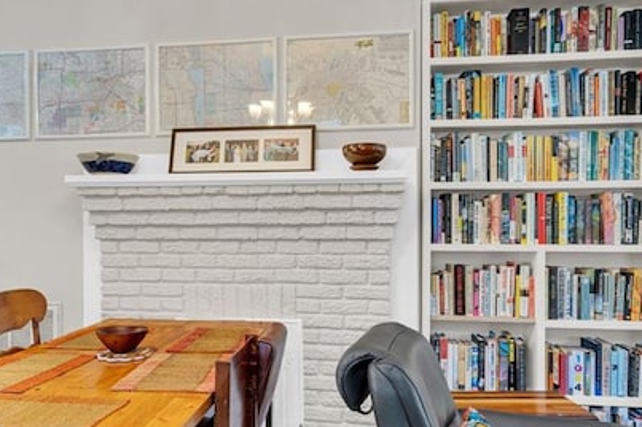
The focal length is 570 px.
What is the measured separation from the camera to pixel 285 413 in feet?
8.82

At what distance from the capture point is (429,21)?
9.18ft

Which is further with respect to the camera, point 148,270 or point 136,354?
point 148,270

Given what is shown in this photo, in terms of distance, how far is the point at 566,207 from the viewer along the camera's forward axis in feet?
9.15

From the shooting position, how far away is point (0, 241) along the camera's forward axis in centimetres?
294

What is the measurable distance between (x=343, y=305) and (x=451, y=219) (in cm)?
66

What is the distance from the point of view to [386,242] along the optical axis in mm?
2724

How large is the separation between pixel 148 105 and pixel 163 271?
2.81 feet

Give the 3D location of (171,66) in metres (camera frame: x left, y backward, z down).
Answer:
(0.77, -2.91, -0.75)

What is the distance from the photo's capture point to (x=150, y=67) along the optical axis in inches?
115

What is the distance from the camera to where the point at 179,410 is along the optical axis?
4.48 feet

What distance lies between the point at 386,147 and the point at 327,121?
0.32 metres

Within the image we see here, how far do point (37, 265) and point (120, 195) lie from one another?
2.18 feet

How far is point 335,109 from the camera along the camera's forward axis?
112 inches

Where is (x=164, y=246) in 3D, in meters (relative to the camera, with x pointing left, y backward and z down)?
(0.78, -2.80, 0.16)

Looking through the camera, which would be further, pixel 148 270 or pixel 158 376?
pixel 148 270

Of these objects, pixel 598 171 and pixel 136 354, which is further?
pixel 598 171

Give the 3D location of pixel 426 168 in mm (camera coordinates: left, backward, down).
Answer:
(-489, -2766, -211)

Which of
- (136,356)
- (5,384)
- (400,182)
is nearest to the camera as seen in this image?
(5,384)

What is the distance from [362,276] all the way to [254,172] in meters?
0.71

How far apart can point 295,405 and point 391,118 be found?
1444 millimetres

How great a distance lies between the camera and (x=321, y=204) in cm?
268

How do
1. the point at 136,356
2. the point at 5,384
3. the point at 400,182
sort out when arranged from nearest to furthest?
1. the point at 5,384
2. the point at 136,356
3. the point at 400,182
